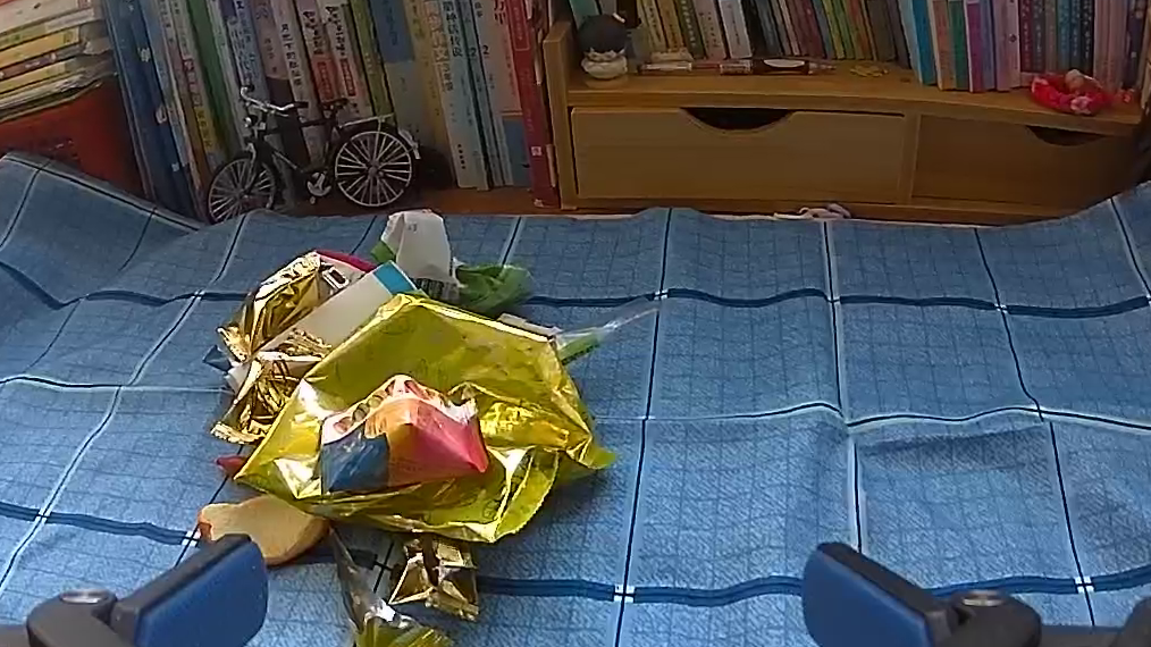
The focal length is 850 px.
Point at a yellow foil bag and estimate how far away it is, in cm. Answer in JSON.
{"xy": [529, 409], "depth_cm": 39.4}
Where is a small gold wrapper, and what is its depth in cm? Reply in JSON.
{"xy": [435, 572], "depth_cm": 33.7}
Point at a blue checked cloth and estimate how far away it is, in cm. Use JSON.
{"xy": [1084, 413], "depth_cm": 37.8}
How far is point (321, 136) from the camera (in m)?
0.641
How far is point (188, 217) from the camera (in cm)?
65.1
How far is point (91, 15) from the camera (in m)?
0.560
